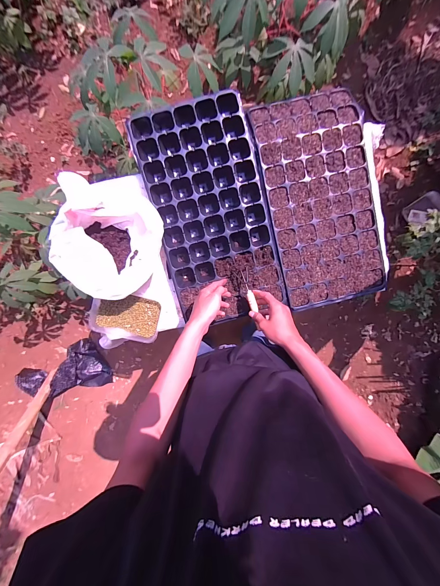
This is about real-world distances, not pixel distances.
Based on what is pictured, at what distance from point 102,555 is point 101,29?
189.7 centimetres

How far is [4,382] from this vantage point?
4.562ft

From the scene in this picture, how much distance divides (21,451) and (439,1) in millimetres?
3257

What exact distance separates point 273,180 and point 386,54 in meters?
1.405

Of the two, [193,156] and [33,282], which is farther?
[33,282]

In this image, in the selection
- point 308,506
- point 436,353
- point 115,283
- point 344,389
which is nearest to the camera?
point 308,506

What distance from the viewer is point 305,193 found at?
624 millimetres

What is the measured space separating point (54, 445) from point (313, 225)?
1756 mm

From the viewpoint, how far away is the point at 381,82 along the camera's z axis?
4.287 ft

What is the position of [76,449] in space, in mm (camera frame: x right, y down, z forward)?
(-828, 907, 1445)

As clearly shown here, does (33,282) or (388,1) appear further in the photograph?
(388,1)

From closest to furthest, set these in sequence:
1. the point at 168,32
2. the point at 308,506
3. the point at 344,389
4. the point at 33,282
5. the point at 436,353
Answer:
the point at 308,506 → the point at 344,389 → the point at 33,282 → the point at 168,32 → the point at 436,353

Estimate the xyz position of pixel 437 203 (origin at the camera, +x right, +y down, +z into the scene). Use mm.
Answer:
(1140, -468, 1310)

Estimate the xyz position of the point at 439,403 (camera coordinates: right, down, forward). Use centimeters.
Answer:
(130.8, 66.1, 149.2)

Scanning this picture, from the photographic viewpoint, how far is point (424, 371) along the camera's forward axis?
1.589 meters

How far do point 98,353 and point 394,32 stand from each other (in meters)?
2.318

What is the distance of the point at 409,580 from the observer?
0.499 ft

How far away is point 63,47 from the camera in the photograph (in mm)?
1321

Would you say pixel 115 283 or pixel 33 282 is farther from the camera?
pixel 33 282

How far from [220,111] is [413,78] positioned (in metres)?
1.394

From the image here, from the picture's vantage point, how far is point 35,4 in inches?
49.98

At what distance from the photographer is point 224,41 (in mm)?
846

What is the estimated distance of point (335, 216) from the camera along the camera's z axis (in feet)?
2.092
